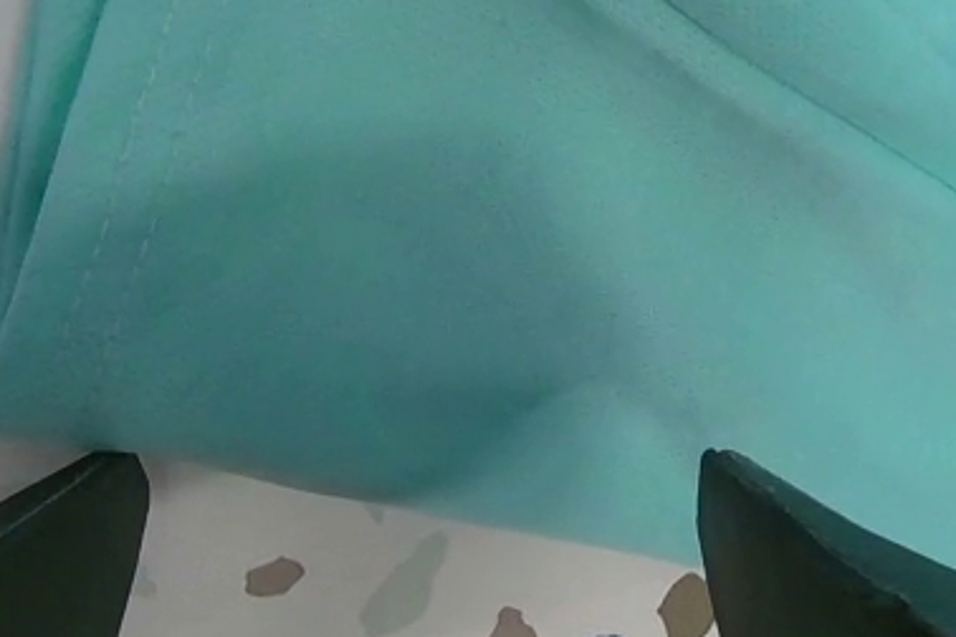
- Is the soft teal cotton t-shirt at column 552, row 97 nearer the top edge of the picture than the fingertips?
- Yes.
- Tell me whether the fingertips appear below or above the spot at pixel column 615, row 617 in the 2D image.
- Above.
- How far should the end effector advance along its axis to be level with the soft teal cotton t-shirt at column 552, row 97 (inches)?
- 1.9 in.
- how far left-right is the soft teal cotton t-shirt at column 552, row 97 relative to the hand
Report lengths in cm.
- Right: 2.1 cm.
